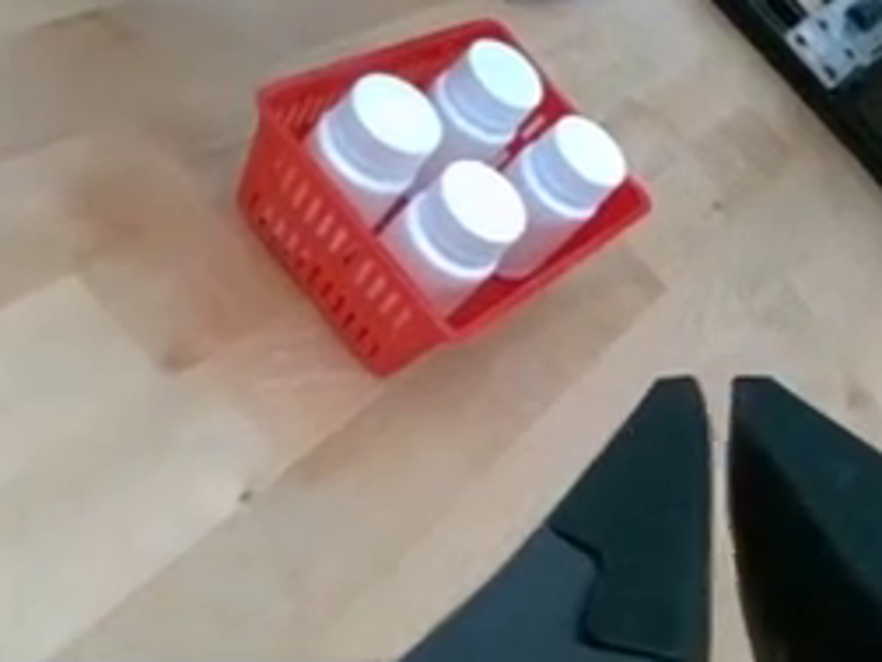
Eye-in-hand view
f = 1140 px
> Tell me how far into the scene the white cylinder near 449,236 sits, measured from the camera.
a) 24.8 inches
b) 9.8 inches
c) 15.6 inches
c
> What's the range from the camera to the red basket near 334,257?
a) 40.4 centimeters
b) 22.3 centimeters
a
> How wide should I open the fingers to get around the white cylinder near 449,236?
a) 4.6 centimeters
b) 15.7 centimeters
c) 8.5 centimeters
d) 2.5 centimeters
a
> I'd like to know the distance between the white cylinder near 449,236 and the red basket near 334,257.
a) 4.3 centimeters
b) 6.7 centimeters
a
